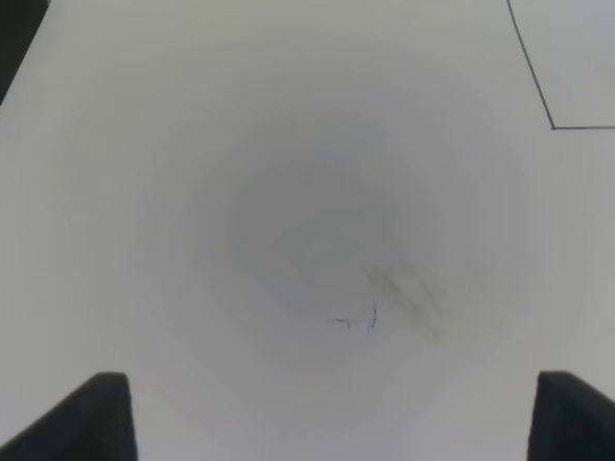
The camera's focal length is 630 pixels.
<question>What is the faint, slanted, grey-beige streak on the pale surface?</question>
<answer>A smudge or scuff mark</answer>
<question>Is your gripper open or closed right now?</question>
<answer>It's open, with its two fingers wide apart.</answer>
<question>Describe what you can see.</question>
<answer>I'm looking at a pale grey, mostly bare surface, with a few small black marks and a faint smudge near the middle. Thin dark lines meet at a corner in the upper right, and there's a dark area past the surface's edge at the upper left. My two dark gripper fingers show at the bottom corners, with no loose objects between them.</answer>
<question>Could you figure out which of the scuff at [404, 298] and the point at [430, 148] is farther away? Answer in a sentence.</question>
<answer>Of the scuff at [404, 298] and the point at [430, 148], the one with the larger depth is the point at [430, 148].</answer>
